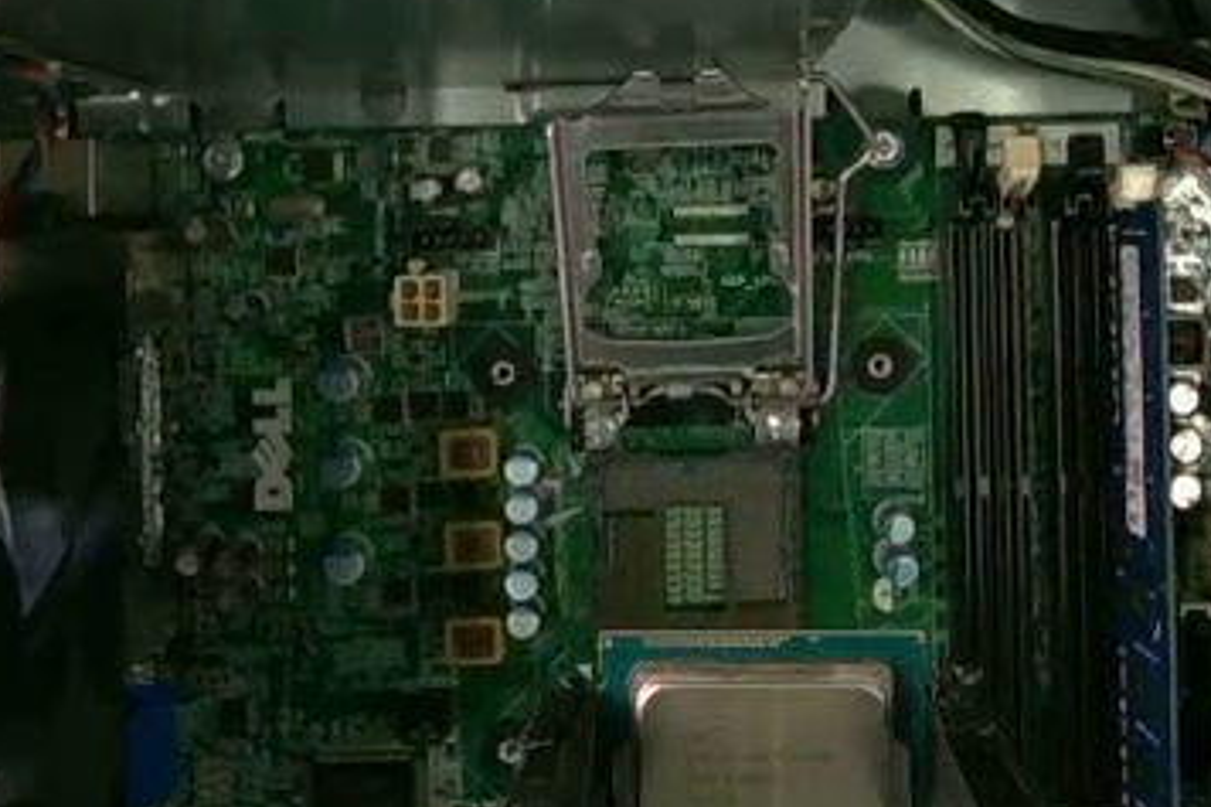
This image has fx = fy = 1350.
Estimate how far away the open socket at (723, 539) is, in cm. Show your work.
Physical size: about 4.0 cm
Edges: (600, 539), (801, 539)
Apparent size = 801 - 600 = 201 px
Depth = focal length * physical size / apparent size = 1350 * 4.0 / 201 = 26.9 cm
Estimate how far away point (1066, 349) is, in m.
0.265
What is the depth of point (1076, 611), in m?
0.264
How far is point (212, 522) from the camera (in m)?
0.269
